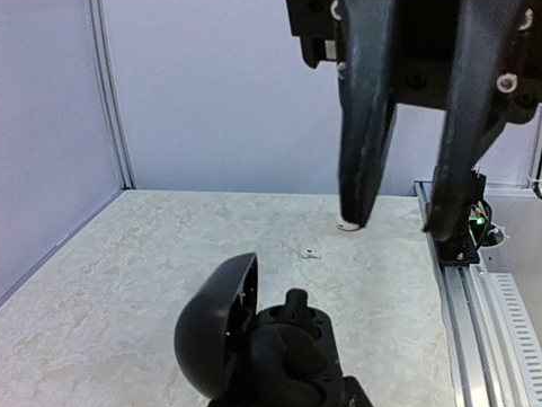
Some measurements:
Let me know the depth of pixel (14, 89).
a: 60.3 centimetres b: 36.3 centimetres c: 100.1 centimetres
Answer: a
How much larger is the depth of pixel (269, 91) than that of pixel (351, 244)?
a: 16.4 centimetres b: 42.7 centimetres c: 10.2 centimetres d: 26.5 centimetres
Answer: a
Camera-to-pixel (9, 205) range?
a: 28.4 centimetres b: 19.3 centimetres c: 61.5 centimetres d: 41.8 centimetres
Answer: c
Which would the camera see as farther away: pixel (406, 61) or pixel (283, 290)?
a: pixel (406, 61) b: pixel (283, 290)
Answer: b
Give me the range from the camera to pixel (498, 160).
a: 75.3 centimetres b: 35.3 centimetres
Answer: a
